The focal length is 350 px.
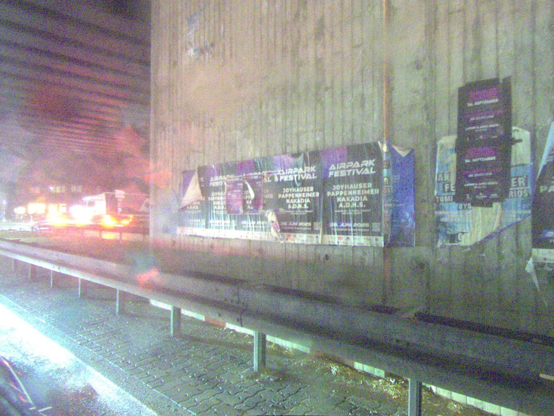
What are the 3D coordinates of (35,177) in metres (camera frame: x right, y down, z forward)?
(-40.93, -5.08, 60.47)

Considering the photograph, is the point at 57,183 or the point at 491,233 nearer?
the point at 491,233

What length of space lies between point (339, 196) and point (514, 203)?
1266mm

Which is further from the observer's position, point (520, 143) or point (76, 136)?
point (76, 136)

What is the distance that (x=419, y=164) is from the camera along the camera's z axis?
257 centimetres

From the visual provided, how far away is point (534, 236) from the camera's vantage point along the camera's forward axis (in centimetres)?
207

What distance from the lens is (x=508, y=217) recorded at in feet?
7.10

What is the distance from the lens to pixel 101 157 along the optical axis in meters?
22.2

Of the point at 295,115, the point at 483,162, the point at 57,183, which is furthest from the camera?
the point at 57,183

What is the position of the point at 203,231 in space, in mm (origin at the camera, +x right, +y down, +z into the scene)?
(-884, 277, 4235)

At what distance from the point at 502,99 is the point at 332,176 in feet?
4.45

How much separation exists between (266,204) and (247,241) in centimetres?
47

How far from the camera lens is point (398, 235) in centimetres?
265

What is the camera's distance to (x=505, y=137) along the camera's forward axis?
2154mm

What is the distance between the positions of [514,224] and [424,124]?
91 cm

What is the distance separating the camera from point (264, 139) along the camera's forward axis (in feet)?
11.8

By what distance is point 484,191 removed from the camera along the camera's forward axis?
223cm

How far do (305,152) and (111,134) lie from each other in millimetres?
15653

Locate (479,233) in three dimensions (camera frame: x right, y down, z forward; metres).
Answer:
(1.35, 0.16, 2.25)

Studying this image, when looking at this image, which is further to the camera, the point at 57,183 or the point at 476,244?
the point at 57,183

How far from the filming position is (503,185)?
217cm

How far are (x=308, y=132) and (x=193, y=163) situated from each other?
71.2 inches

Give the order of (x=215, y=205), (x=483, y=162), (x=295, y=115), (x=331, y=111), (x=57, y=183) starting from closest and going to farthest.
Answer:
1. (x=483, y=162)
2. (x=331, y=111)
3. (x=295, y=115)
4. (x=215, y=205)
5. (x=57, y=183)
